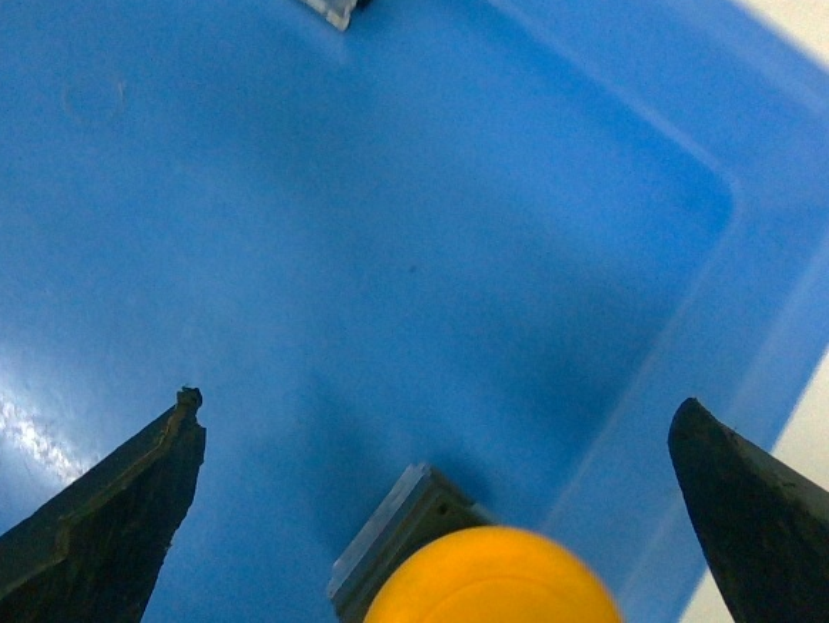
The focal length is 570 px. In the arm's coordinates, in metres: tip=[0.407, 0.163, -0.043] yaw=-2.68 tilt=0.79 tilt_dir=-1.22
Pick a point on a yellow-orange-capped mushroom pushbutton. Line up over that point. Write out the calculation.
Yellow-orange-capped mushroom pushbutton: pixel (492, 573)
Where the gripper would land: (394, 433)
Offset right in the picture ≈ 0.005 m
Offset up in the picture ≈ -0.020 m
Picture right, in the arm's axes = (cos(yaw), sin(yaw)) = (cos(-2.68), sin(-2.68)) = (-0.895, -0.445)
Picture up, in the arm's axes = (-sin(yaw), cos(yaw)) = (0.445, -0.895)
Move = offset right * picture right + offset up * picture up = 0.005 * (-0.895, -0.445) + (-0.020) * (0.445, -0.895) = (-0.013, 0.016) m
Target = tip + move = (0.407, 0.163) + (-0.013, 0.016) = (0.394, 0.179) m
Distance to move = sqrt((-0.013)^2 + 0.016^2) = 0.021 m
Lined up before moving (within 0.02 m)? 0.021 >= 0.02, so no
